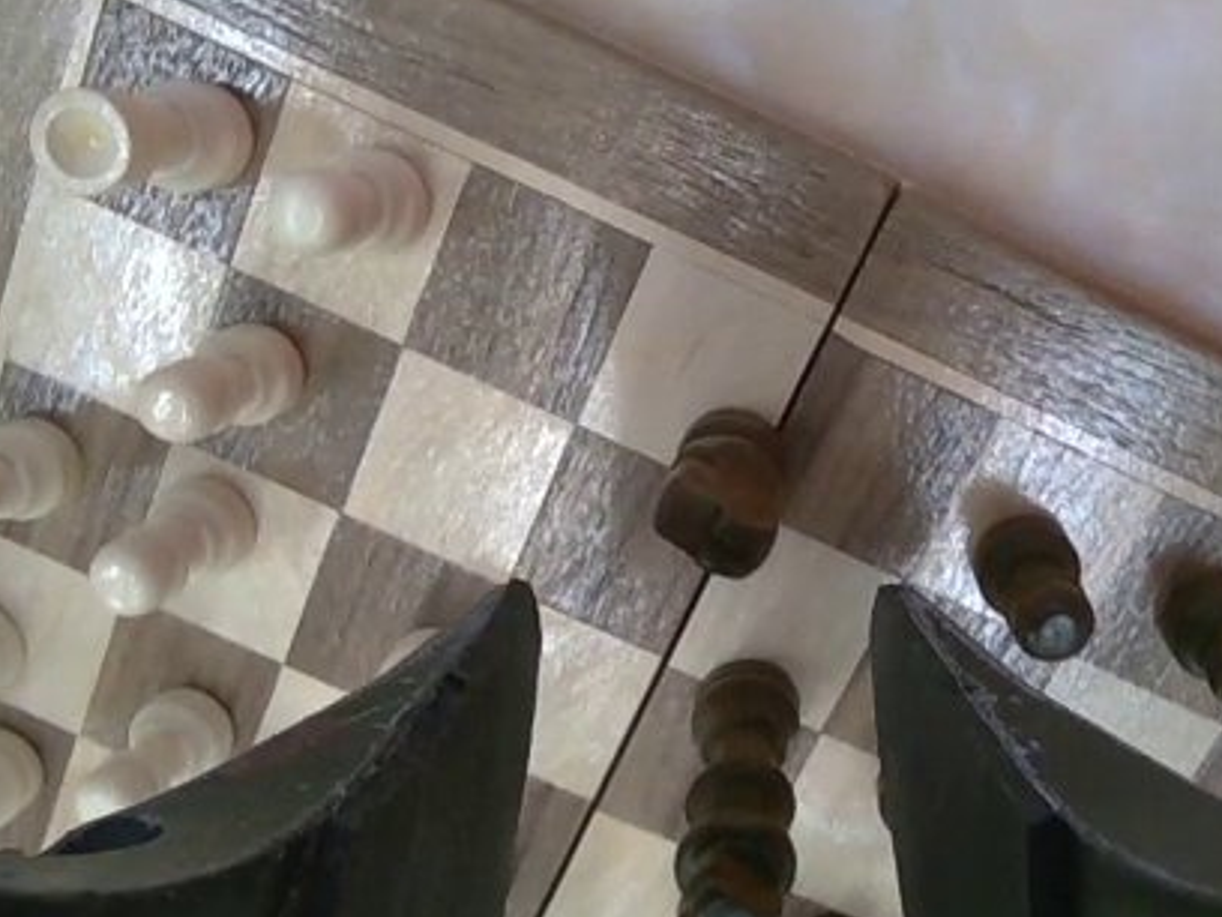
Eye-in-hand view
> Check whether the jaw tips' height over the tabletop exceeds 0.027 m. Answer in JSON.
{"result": true}
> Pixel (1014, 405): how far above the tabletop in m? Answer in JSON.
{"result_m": 0.026}
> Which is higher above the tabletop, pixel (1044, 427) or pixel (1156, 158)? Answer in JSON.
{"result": "pixel (1044, 427)"}
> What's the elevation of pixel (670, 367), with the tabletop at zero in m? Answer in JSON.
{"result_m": 0.026}
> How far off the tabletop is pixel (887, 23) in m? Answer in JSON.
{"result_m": 0.000}
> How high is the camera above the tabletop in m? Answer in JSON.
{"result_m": 0.202}
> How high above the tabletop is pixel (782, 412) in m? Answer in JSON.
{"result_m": 0.026}
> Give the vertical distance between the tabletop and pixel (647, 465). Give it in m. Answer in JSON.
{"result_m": 0.026}
